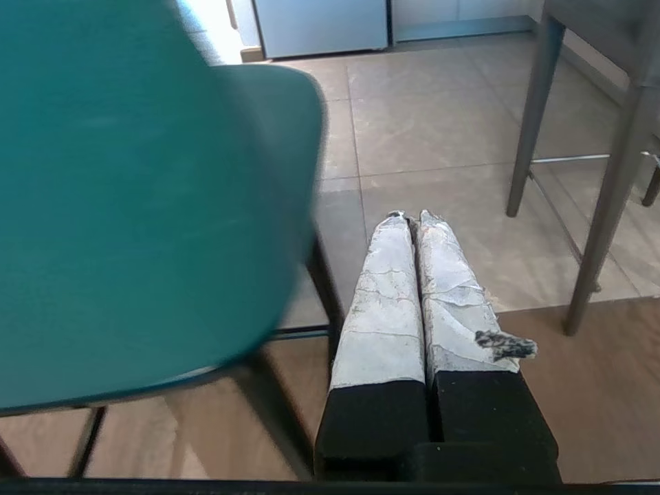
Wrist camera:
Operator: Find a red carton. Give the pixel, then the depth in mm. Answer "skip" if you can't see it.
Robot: skip
